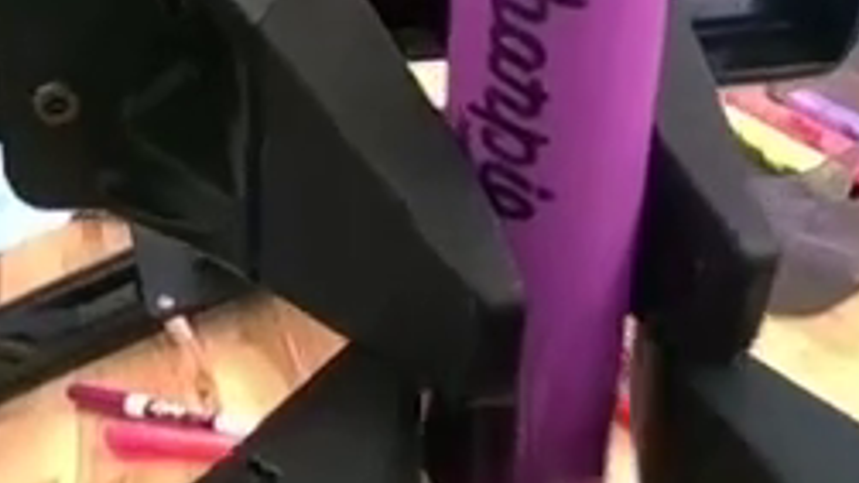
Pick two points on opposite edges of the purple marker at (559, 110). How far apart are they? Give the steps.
Real size ≈ 1.5 cm
Opposite edges: (450, 102), (651, 117)
Size in pixels = √((651 - 450)² + (117 - 102)²) = 202 px
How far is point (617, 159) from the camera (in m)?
0.085
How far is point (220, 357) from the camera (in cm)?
59.5
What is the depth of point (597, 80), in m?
0.081
